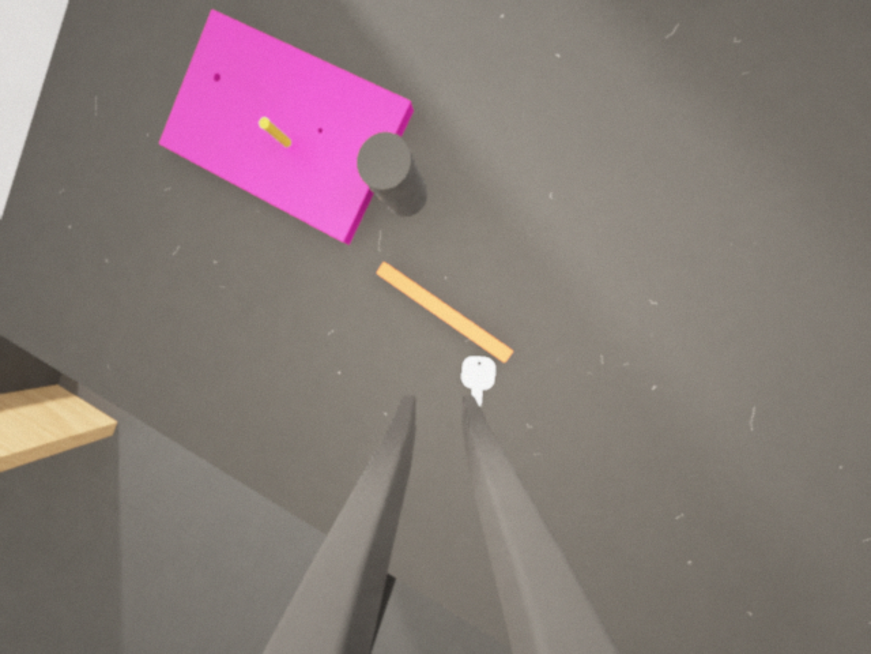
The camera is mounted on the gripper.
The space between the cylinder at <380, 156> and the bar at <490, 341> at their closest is 4.2 cm.
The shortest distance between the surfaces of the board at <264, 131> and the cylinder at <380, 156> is 0.7 cm.
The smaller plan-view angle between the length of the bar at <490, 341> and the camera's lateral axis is 35 degrees.
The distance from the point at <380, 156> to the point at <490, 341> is 15.7 cm.
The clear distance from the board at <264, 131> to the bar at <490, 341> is 3.9 cm.
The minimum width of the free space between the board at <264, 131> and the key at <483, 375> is 14.5 cm.
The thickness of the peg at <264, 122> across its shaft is 0.8 cm.
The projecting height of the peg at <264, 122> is 2.9 cm.
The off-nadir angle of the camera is 9 degrees.
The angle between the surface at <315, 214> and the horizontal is 0 degrees.
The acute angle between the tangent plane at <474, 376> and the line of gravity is 90 degrees.
